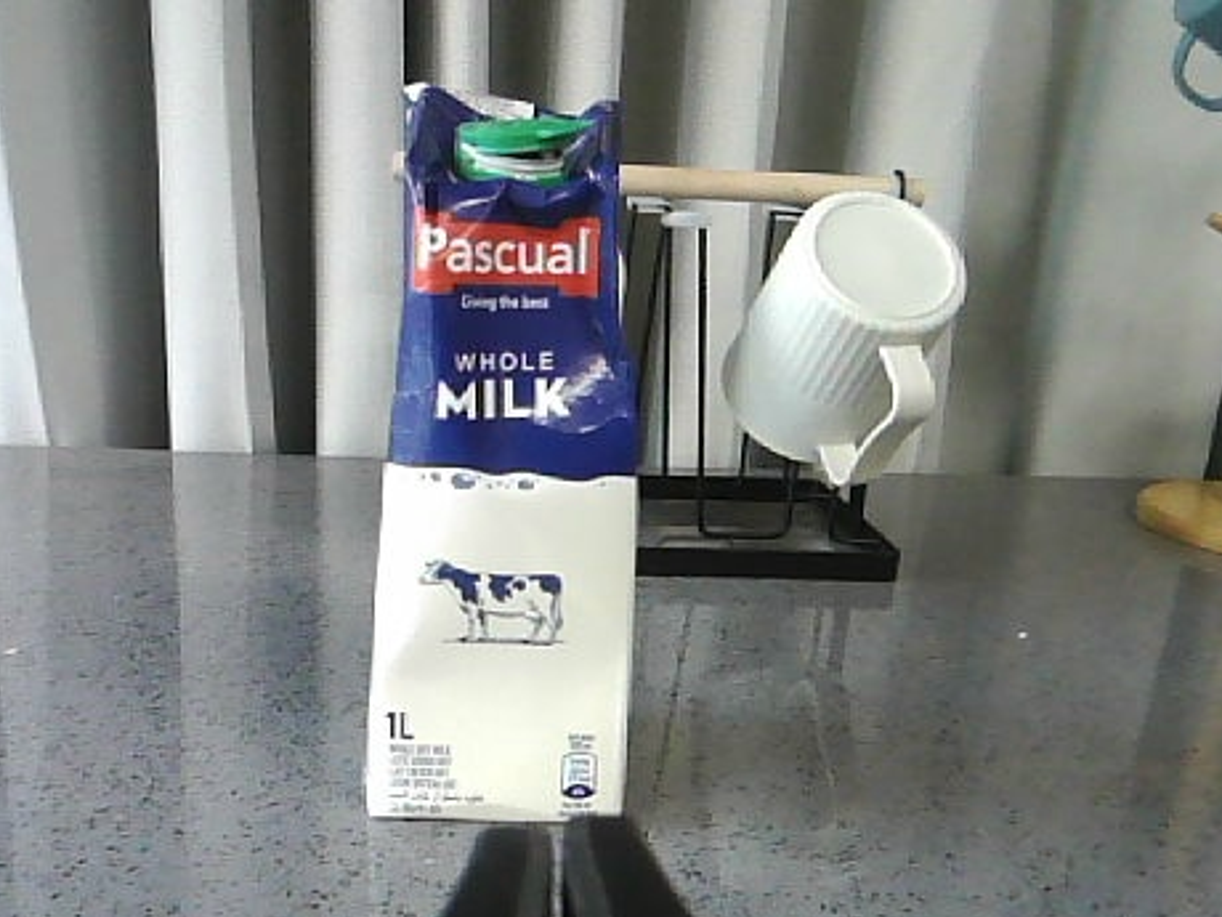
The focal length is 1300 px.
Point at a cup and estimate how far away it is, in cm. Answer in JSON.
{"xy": [864, 285], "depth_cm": 54.1}
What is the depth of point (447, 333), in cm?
32.4
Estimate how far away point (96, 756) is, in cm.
40.8
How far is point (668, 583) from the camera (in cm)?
59.1
